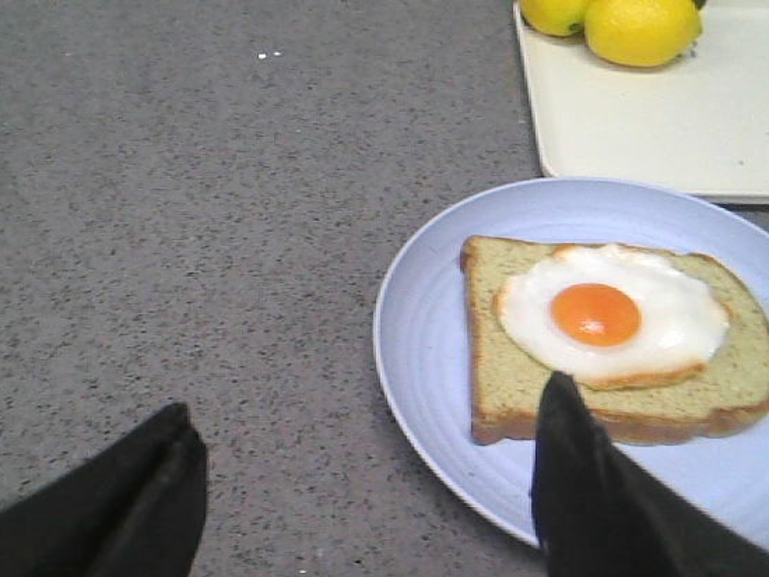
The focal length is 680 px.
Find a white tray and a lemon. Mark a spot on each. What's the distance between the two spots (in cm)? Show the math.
White tray: at (727, 125), depth ≈ 47.4 cm
Lemon: at (641, 34), depth ≈ 48.7 cm
Offset across the image ≈ 8.7 cm
Depth offset = 48.7 - 47.4 = 1.3 cm
Distance = √(offset across the image² + depth offset²) = √(8.7² + 1.3²) = 8.8 cm
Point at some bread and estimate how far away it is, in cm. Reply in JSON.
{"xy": [727, 397], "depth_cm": 30.0}
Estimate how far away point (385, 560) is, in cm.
27.5
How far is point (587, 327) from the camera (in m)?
0.308
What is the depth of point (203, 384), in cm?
33.1
